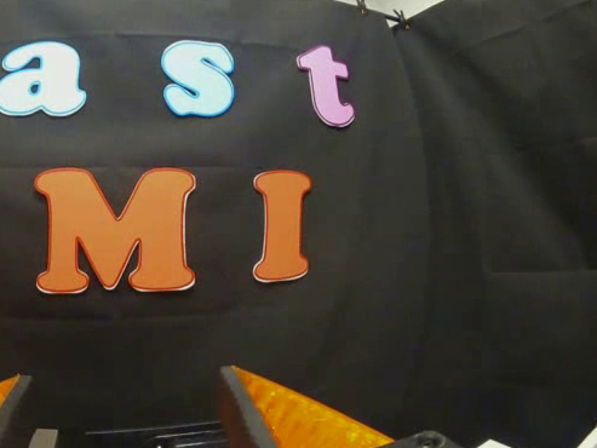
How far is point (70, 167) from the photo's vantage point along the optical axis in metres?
0.75

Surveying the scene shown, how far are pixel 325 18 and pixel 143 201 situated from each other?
3.143ft

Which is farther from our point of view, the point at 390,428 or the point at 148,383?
the point at 390,428

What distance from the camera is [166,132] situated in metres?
0.87

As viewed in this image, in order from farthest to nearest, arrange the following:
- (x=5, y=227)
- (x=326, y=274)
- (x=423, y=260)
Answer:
(x=423, y=260), (x=326, y=274), (x=5, y=227)

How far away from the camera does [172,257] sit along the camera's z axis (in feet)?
2.83

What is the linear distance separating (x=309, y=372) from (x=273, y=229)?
19.36 inches

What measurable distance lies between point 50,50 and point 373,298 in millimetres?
1203

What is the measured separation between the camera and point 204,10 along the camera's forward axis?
96.0 centimetres

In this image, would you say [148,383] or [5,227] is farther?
[148,383]

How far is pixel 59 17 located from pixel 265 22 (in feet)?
2.00

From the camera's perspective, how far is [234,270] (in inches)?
37.17

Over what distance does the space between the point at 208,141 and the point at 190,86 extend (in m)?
0.17

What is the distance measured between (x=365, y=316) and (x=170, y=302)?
1.975 feet

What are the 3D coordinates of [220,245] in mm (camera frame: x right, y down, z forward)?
(-186, 58, 925)

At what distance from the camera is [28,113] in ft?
2.32

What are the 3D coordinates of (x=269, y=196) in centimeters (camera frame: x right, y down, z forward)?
(-7.4, -7.8, 99.4)

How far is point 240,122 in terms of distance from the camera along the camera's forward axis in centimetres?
96.7

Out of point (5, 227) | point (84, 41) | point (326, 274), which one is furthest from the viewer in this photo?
point (326, 274)

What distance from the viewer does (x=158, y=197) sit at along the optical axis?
2.772 ft

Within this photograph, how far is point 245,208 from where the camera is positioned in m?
0.96

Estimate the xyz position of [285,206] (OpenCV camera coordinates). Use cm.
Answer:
(-3.4, -5.1, 101.6)

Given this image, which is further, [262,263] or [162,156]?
[262,263]
